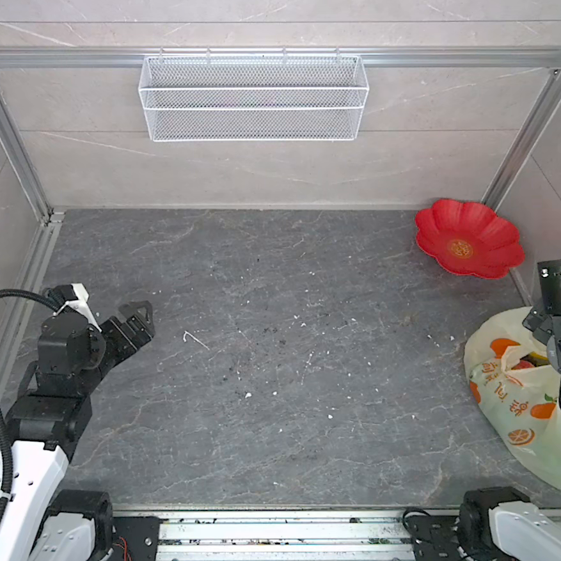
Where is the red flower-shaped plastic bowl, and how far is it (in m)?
(465, 238), 1.168 m
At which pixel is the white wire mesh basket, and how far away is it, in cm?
(281, 103), 95.7 cm
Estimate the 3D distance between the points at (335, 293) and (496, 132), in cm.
53.9
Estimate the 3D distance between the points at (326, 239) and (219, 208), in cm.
29.1
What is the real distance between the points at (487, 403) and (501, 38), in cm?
70.6
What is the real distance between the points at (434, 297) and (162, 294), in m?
0.621
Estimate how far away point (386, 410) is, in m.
0.892
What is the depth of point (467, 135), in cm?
111.0
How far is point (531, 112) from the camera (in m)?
1.047
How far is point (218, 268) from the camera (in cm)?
111.2
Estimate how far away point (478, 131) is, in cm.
109.6
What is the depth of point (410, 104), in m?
1.039
